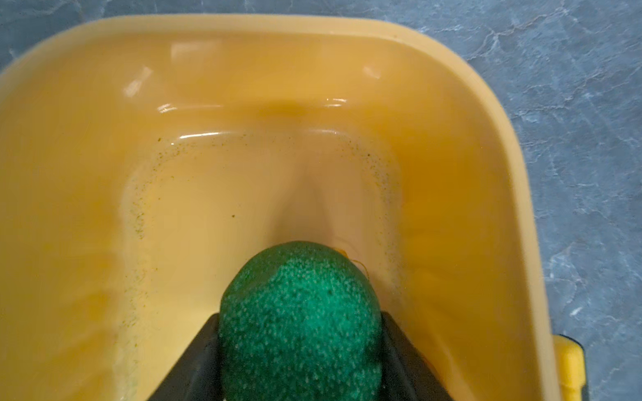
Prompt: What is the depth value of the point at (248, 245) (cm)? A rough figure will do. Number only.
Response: 13

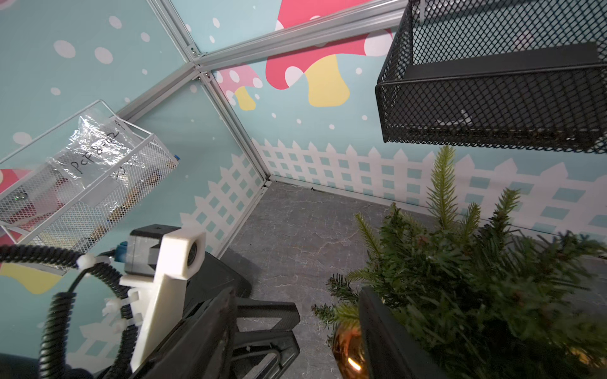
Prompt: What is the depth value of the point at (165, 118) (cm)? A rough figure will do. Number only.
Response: 55

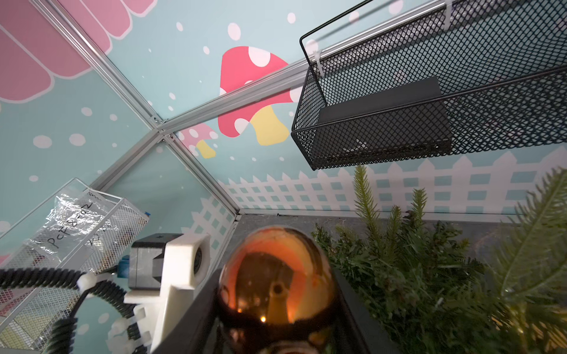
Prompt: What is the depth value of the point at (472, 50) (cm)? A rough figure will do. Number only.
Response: 27

